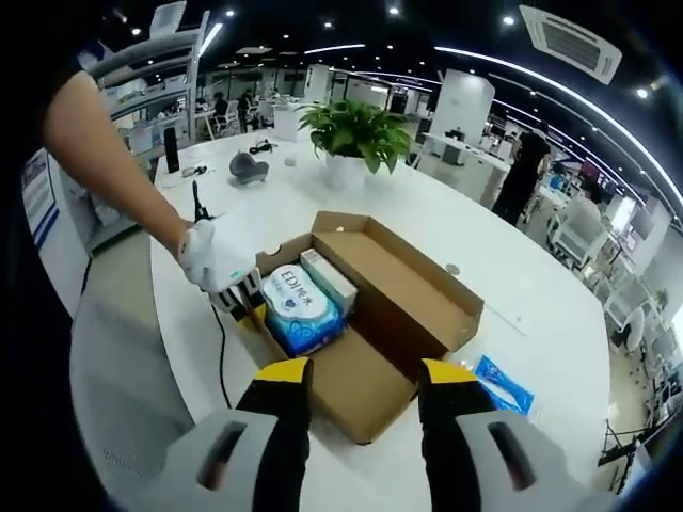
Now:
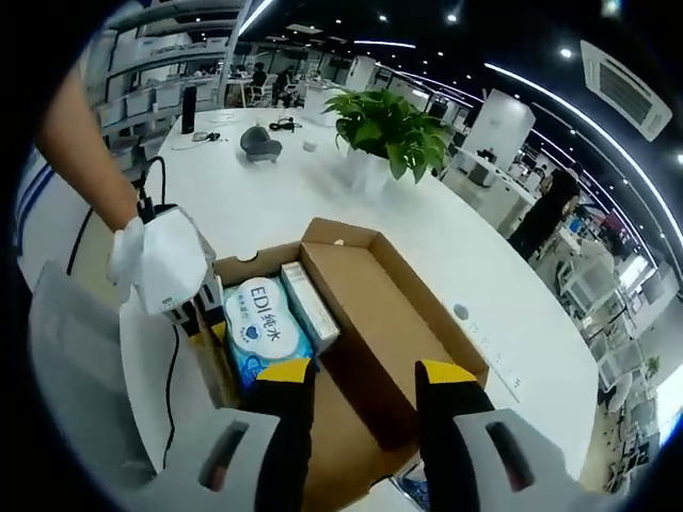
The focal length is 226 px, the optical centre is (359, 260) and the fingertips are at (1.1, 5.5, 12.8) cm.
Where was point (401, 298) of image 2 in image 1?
[400, 264]
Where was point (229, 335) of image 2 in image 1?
[271, 311]
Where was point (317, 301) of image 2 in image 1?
[335, 272]
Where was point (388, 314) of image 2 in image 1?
[392, 273]
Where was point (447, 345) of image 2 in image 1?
[446, 293]
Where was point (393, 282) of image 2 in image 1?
[390, 253]
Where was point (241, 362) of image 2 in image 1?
[286, 327]
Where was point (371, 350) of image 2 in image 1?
[389, 298]
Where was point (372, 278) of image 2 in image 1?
[373, 252]
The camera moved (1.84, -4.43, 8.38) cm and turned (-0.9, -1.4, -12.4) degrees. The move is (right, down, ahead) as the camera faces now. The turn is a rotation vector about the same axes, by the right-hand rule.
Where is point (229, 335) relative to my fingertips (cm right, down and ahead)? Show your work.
In image 1: (271, 311)
Lens distortion: too large to triangulate
Depth by eye ≈ 21.1 cm
Right of the camera ≈ -14.4 cm
Down from the camera ≈ 8.3 cm
From the fingertips = (right, down, depth) − fingertips = (-14.4, 8.3, 21.1) − (1.1, 5.5, 12.8) = (-15.5, 2.8, 8.3) cm
Is that point where the fingertips would close? no
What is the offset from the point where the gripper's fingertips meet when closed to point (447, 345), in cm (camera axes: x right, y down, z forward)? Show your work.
In image 1: (446, 293)
Lens distortion: too large to triangulate
Depth by eye ≈ 30.8 cm
Right of the camera ≈ 13.5 cm
Down from the camera ≈ 12.9 cm
From the fingertips = (right, down, depth) − fingertips = (13.5, 12.9, 30.8) − (1.1, 5.5, 12.8) = (12.4, 7.4, 18.0) cm
Is that point where the fingertips would close? no
